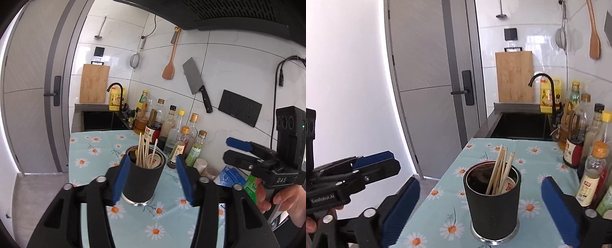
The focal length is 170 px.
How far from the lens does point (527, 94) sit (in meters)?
1.07

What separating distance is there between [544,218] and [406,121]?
1.58 meters

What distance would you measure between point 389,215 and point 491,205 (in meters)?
0.22

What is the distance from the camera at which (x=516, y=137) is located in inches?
44.98

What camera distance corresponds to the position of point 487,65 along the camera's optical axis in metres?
1.14

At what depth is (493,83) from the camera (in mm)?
1172

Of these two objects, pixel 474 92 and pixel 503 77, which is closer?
pixel 503 77

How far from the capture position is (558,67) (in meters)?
0.92

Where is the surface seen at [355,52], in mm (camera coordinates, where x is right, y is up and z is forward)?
(-934, 639, 1156)

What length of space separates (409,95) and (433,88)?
282 millimetres

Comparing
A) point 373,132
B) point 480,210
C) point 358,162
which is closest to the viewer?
point 358,162

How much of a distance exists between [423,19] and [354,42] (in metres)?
0.65

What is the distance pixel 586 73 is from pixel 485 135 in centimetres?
57.3

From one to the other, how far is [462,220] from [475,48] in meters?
1.10

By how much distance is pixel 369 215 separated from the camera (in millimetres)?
71

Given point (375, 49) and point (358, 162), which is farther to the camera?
point (375, 49)

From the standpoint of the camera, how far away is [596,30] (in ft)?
1.13

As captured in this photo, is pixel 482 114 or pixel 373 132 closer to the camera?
pixel 482 114

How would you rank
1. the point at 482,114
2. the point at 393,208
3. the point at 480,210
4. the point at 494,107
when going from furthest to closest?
the point at 482,114 > the point at 494,107 > the point at 480,210 > the point at 393,208

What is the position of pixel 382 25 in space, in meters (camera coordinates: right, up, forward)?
(-0.810, 1.008, 1.338)

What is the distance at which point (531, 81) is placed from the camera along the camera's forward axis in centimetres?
85.6

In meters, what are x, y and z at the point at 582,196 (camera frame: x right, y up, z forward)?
(0.284, -0.167, 0.279)

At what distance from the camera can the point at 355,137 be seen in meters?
1.25
